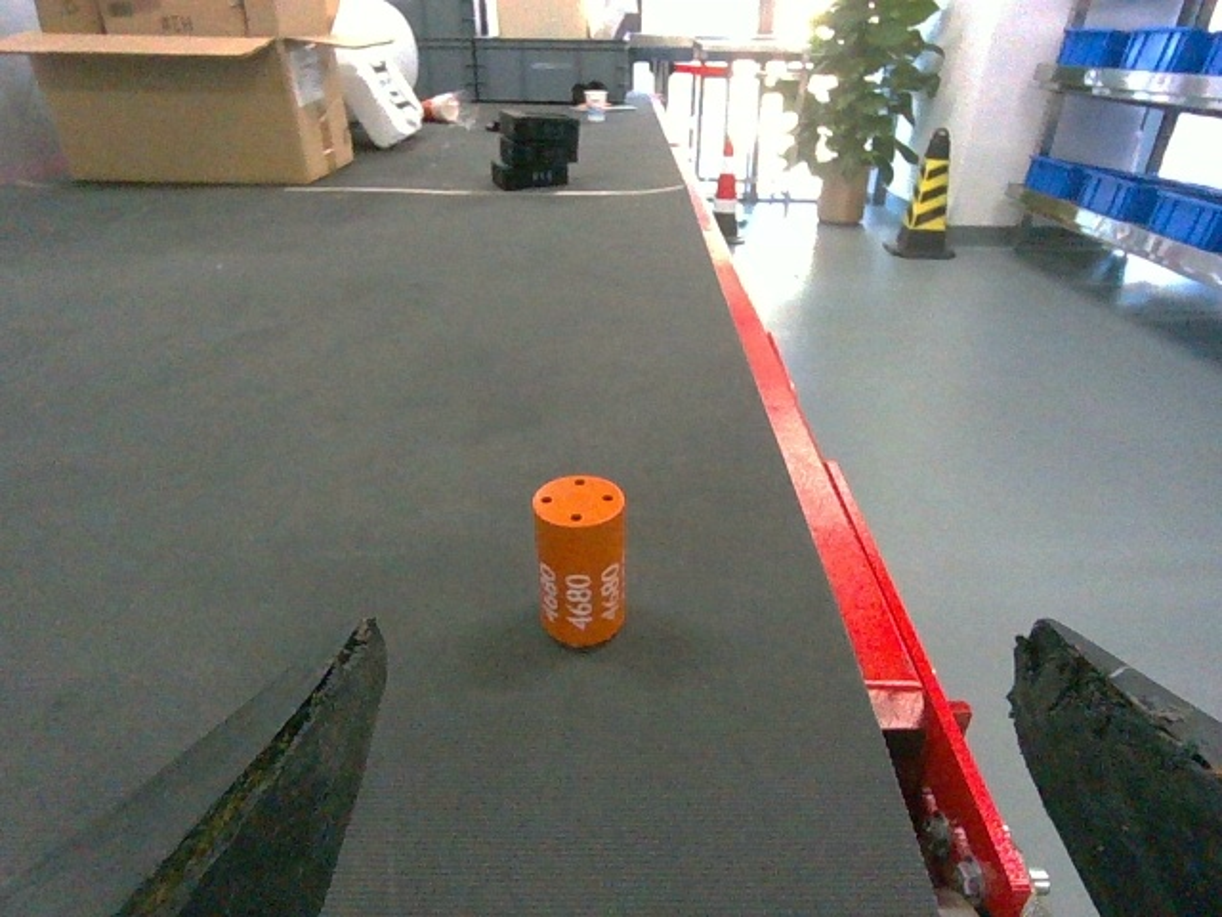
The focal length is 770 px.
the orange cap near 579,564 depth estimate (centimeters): 36.1
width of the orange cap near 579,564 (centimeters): 4.2
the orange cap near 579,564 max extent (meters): 0.088
